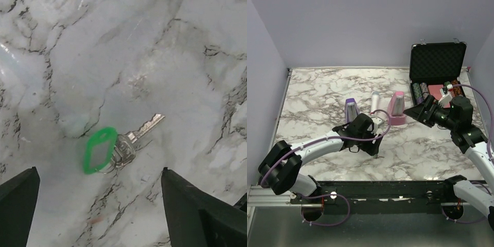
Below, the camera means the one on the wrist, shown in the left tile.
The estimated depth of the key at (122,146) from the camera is 0.203m.
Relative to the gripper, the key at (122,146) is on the right.
